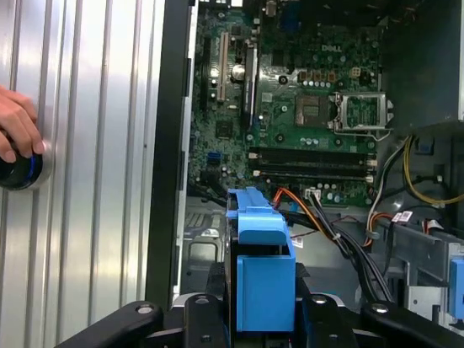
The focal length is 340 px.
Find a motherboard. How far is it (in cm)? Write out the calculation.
Position in the image: (288, 107)
Edges: (282, 185), (295, 26)
Size in pixels = √((295 - 282)² + (185 - 26)²) = 160 px
Physical size ≈ 20.6 cm
Distance = focal length × physical size / size in pixels = 340 × 20.6 / 160 = 43.8 cm
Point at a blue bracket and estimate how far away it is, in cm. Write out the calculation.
Position in the image: (265, 276)
Edges: (237, 262), (294, 257)
Size in pixels = √((294 - 237)² + (262 - 257)²) = 57 px
Physical size ≈ 2.0 cm
Distance = focal length × physical size / size in pixels = 340 × 2.0 / 57 = 11.9 cm
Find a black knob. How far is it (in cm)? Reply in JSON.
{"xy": [17, 175], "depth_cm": 39.2}
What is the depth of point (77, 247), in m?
0.43
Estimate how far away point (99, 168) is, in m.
0.44
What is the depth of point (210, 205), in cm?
42.9
